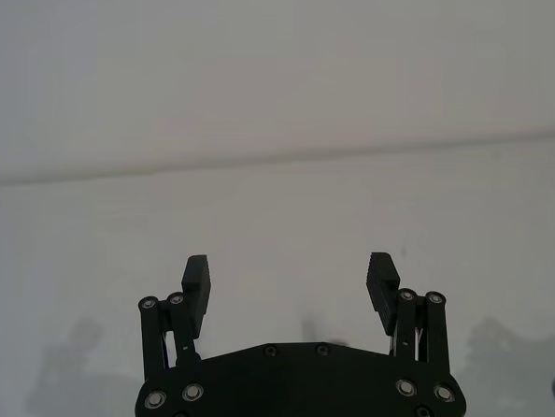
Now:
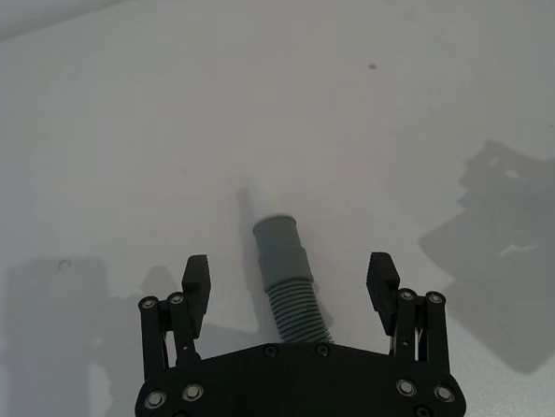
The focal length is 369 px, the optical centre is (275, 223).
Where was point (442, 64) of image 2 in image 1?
[460, 259]
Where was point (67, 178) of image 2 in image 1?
hidden
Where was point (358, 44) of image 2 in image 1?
[400, 233]
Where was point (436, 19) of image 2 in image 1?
[455, 226]
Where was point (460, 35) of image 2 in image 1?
[472, 241]
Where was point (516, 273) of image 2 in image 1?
out of view
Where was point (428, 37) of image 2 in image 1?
[450, 238]
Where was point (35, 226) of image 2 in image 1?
hidden
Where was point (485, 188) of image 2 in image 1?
[493, 357]
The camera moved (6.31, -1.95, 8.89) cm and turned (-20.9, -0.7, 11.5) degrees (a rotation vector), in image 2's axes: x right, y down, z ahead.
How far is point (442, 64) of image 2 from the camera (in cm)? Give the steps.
Match in image 1: (460, 259)
Lens distortion: small
Without the rotation = (460, 259) rotated by (20.9, 0.7, -11.5) degrees = (465, 81)
Parallax in x = 465 − 442 = 23 px
Pixels from centre = 465 − 275 = 190 px
Depth = (focal length × move right − pixels from centre × move ahead) / parallax = (369 × 6.31 − 190 × 8.89) / 23 = (2328.39 − 1689.1) / 23 = 639.29 / 23 = 27.8 cm
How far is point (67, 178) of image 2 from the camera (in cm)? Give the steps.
Match in image 1: hidden, so can't triangulate
Depth ≈ 22.8 cm
